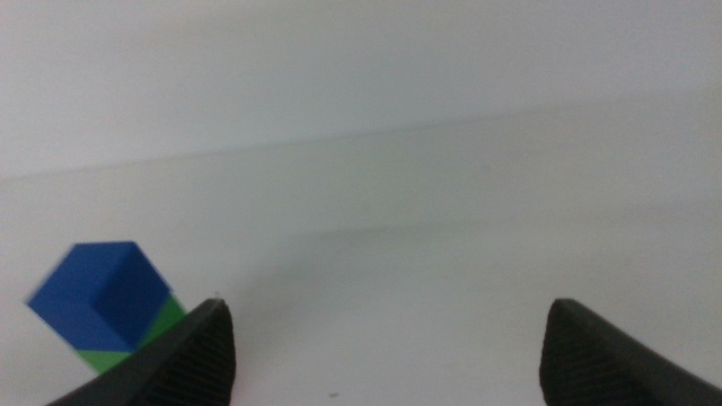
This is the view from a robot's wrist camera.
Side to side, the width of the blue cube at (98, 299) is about 6.8 cm.
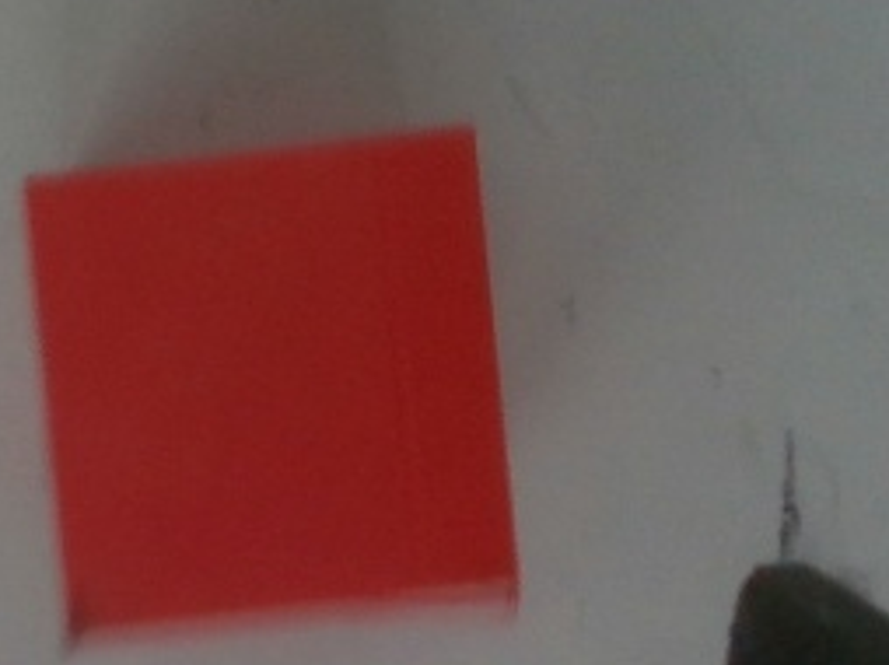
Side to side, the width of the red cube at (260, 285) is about 5.2 cm.
